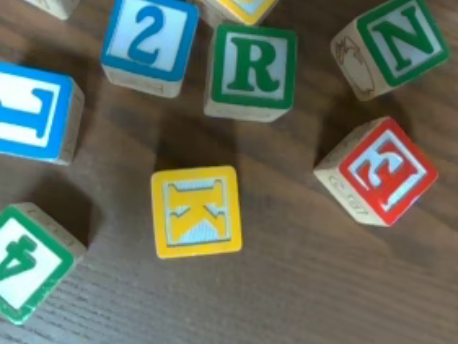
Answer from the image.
<question>Tell me the width of the yellow block located at (194, 193) in the real world.</question>
<answer>~1.2in</answer>
<question>Estimate how far from the lens the yellow block located at (194, 193) is.</question>
<answer>~7.3in</answer>
